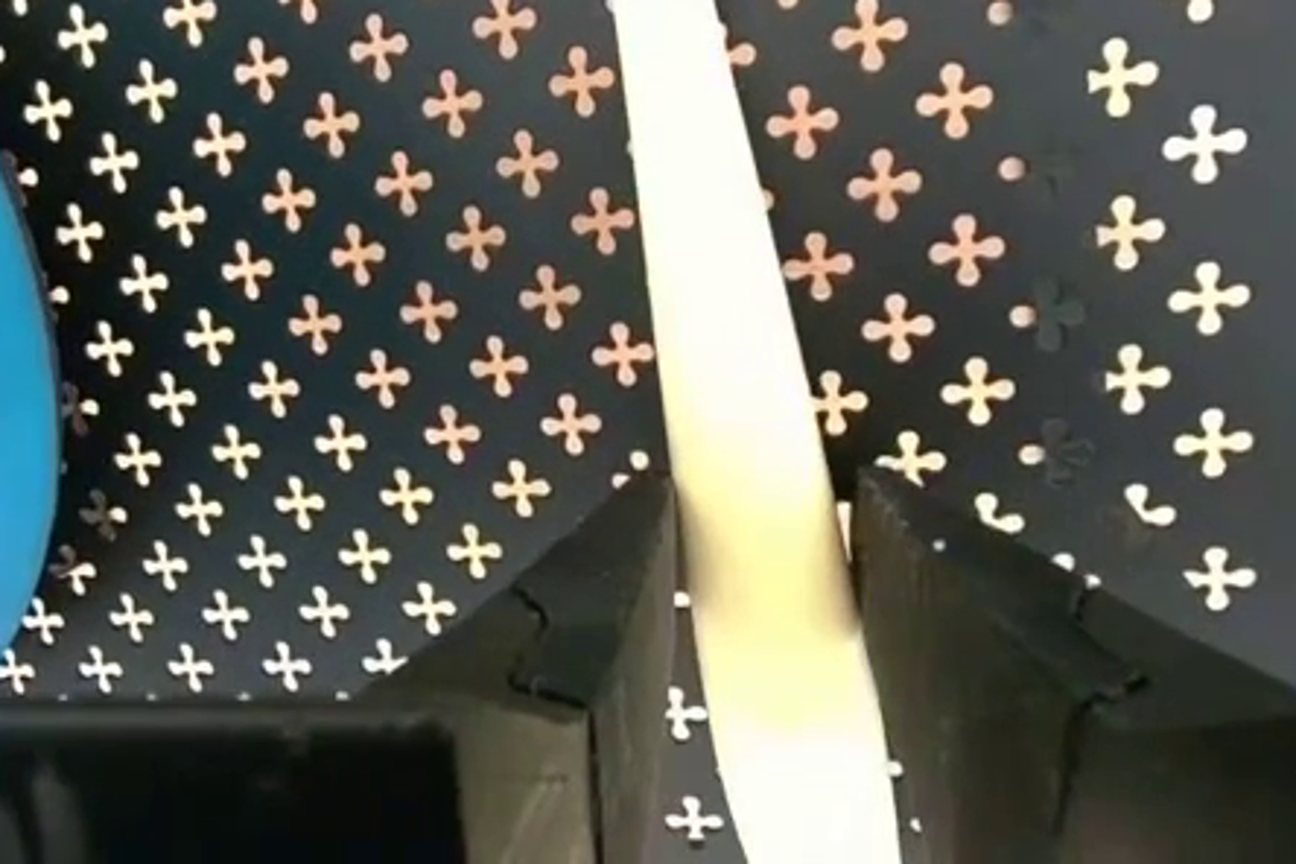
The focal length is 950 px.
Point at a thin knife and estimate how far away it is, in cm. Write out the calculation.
Location: (707, 252)
Edges: (657, 352), (795, 329)
Size in the image = √((795 - 657)² + (352 - 329)²) = 140 px
Actual size ≈ 1.6 cm
Depth = focal length · actual size / size in the image = 950 · 1.6 / 140 = 10.9 cm
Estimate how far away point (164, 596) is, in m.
0.137
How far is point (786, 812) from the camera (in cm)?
11.3
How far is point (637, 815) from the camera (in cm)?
7.8
